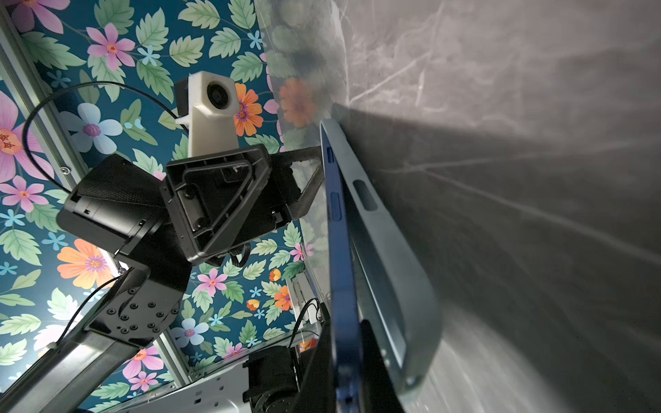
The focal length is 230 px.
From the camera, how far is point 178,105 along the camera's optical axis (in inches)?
8.14

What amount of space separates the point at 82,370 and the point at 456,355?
0.335 m

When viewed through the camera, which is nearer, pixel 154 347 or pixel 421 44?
pixel 421 44

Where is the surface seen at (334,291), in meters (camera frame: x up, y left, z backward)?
(-0.030, 0.003, -0.082)

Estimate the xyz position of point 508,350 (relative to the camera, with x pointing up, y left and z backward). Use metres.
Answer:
(-0.046, -0.053, -0.075)

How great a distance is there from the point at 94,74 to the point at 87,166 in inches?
6.52

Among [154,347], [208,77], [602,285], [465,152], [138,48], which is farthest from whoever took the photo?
[154,347]

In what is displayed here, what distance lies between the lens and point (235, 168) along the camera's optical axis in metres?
0.175

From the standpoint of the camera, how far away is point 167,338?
58.9cm

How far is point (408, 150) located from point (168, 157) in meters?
0.585

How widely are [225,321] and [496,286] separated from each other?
0.774 m

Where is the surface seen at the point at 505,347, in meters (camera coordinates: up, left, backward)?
(-0.045, -0.052, -0.075)

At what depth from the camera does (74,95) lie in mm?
422

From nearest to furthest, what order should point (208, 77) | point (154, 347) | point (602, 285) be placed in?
point (602, 285) → point (208, 77) → point (154, 347)

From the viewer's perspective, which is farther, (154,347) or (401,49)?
(154,347)

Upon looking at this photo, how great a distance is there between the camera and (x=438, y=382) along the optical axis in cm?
12.2

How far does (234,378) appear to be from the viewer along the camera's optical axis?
35.8 cm

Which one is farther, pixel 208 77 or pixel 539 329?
pixel 208 77

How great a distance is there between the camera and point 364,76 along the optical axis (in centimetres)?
11.7

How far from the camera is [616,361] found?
49 mm

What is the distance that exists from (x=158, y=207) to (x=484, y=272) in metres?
0.264

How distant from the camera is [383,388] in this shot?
2.36 inches

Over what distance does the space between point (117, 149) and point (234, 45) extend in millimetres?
310
